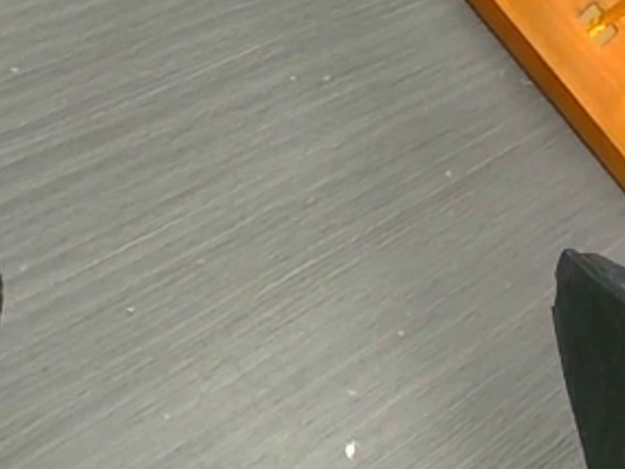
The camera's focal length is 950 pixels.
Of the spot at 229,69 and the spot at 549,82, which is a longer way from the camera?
The spot at 549,82 is the more distant one.
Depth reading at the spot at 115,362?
Roughly 44.9 centimetres.
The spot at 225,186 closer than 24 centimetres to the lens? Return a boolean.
False
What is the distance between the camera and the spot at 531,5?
Close to 59.9 centimetres.
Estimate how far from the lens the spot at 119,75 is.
Close to 48.9 centimetres.
